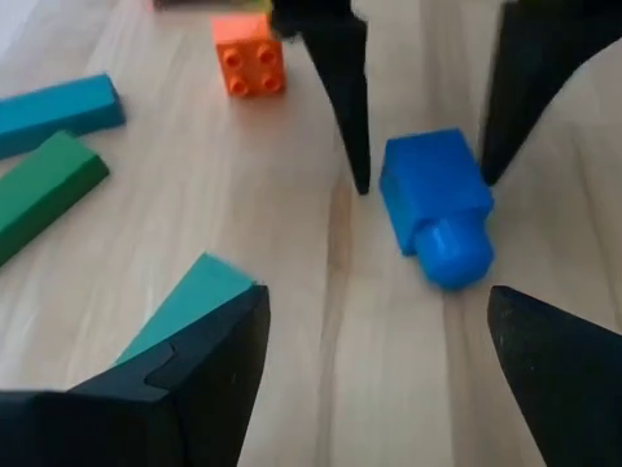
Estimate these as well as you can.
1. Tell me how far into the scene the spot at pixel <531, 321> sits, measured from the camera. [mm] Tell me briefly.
Maybe 81 mm.
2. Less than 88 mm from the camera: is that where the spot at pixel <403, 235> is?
Nope.
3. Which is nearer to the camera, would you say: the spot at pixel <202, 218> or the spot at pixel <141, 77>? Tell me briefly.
The spot at pixel <202, 218> is nearer.
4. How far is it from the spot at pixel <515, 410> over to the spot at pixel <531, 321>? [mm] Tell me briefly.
My estimate is 81 mm.
